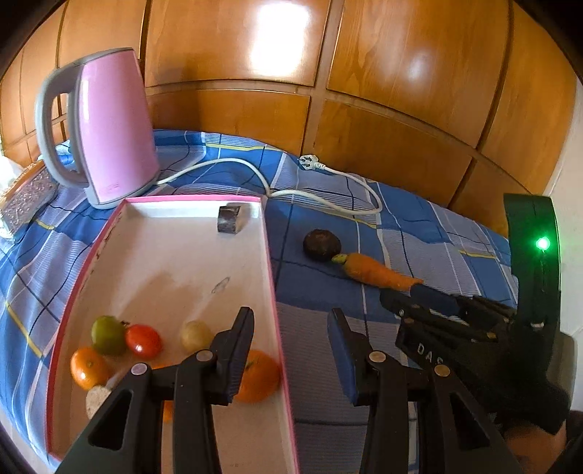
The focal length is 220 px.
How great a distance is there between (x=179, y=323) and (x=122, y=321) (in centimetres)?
5.2

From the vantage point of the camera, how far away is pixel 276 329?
15.4 cm

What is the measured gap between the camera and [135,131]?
0.225 metres

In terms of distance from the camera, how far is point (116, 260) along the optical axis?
19.3cm

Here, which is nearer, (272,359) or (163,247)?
(272,359)

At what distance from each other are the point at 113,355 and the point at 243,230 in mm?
194

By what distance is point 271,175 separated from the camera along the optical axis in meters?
0.367

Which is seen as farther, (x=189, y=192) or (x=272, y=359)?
(x=189, y=192)

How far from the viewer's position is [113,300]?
0.537 ft

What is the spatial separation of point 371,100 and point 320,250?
0.317 meters

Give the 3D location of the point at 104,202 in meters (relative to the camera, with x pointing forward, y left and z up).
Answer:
(0.247, 0.280, 0.078)

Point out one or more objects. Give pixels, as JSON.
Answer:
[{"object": "pink kettle", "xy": [106, 131]}]

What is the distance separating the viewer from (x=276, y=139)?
406 millimetres

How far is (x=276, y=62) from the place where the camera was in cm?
29.4

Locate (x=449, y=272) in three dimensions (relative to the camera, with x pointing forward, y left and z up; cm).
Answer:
(27.8, -24.5, -2.8)

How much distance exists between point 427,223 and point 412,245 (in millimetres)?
83

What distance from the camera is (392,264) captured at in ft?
0.887

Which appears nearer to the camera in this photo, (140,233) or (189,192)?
(140,233)
